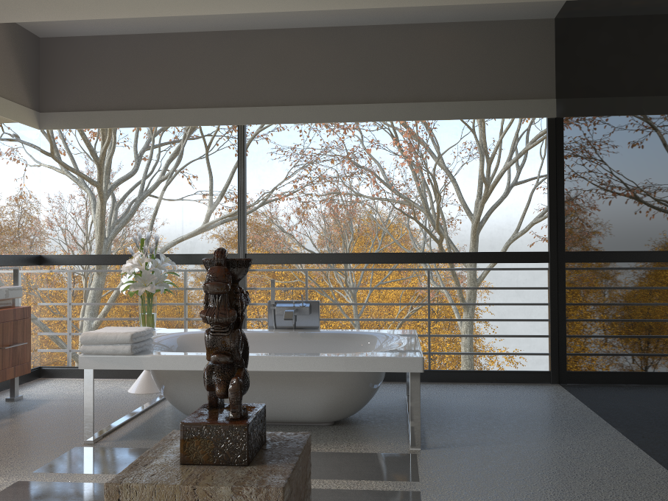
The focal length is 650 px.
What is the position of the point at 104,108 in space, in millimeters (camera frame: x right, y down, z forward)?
(-1999, -1237, 5698)

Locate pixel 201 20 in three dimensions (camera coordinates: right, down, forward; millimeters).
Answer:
(-1093, -1891, 5370)

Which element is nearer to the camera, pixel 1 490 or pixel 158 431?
pixel 1 490

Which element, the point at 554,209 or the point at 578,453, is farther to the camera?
the point at 554,209

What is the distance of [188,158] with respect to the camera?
7.82 meters

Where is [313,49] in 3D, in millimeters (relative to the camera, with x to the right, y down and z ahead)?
(-175, -1705, 5530)

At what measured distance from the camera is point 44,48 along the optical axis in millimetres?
5755

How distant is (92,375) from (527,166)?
5.39 meters

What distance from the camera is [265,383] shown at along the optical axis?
388 cm

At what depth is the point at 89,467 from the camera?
10.9 ft

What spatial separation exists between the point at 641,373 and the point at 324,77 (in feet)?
11.1

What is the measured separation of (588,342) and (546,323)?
278cm

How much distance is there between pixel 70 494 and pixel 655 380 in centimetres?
288

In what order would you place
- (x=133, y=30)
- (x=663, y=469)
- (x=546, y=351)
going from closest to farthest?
(x=663, y=469)
(x=133, y=30)
(x=546, y=351)

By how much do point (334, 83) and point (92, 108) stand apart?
213cm

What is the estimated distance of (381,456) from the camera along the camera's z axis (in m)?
3.45

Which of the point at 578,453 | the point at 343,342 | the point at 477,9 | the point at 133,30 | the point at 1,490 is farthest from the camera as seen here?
the point at 133,30

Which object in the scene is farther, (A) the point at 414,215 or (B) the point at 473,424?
(A) the point at 414,215

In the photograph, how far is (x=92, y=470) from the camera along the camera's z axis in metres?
3.26

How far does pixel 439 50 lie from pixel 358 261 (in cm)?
189

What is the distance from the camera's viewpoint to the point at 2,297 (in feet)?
14.8

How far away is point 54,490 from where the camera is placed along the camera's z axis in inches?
118

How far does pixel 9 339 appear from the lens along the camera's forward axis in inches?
177
